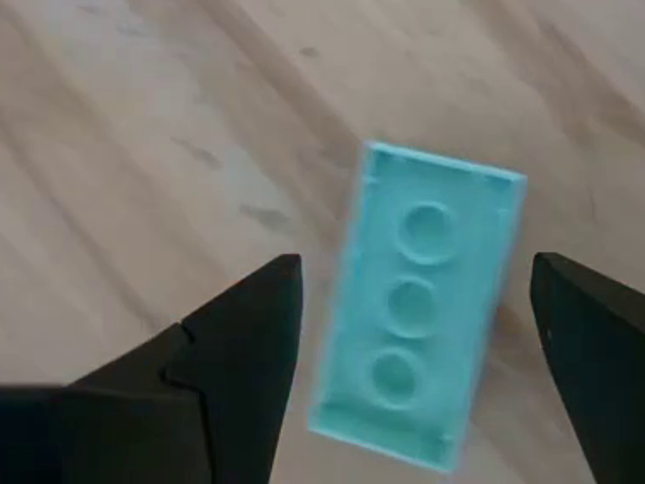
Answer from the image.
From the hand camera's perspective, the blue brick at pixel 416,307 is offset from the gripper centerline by 0.5 inches down.
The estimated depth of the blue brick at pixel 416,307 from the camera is 4.8 inches.
